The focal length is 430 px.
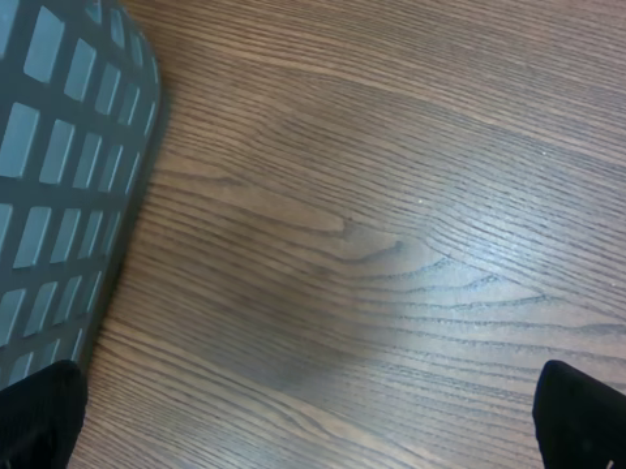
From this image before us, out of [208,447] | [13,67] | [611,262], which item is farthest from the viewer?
[208,447]

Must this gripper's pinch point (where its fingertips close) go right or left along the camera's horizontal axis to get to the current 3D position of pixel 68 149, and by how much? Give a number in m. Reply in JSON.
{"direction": "left", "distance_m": 0.101}

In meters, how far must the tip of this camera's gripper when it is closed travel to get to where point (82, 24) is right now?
0.163

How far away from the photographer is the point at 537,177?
0.885 ft

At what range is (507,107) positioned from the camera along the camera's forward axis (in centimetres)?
27.2

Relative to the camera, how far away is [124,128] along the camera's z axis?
22.1 centimetres

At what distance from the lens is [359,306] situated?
10.95 inches

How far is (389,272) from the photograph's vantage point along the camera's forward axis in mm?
277

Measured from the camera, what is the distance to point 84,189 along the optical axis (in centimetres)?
19.8

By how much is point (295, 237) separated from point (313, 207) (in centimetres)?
2.3

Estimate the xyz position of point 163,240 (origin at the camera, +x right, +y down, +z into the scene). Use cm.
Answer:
(-10.4, 0.4, 29.1)

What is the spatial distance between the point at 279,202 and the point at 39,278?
0.146 metres

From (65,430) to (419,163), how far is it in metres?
0.241

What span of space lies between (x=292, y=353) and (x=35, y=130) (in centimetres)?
19.5

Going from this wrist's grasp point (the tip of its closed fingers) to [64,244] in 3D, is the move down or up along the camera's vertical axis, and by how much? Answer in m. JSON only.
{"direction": "up", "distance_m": 0.029}

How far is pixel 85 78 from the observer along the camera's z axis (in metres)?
0.175

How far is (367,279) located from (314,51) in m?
0.156

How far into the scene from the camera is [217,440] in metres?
0.285

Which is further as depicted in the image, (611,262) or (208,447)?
(208,447)

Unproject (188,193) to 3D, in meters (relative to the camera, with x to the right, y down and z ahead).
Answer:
(-0.086, -0.028, 0.290)

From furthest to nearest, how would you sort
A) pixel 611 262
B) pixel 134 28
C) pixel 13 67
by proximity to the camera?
1. pixel 611 262
2. pixel 134 28
3. pixel 13 67

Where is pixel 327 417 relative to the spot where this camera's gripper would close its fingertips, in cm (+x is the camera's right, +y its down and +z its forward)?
(1.3, 8.7, 18.3)

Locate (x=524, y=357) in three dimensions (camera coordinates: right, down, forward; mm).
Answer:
(133, 78, 268)

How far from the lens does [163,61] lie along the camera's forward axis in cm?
29.4

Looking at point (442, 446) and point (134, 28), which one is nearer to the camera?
point (134, 28)

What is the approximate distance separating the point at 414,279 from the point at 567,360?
0.107 meters

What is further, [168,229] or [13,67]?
[168,229]
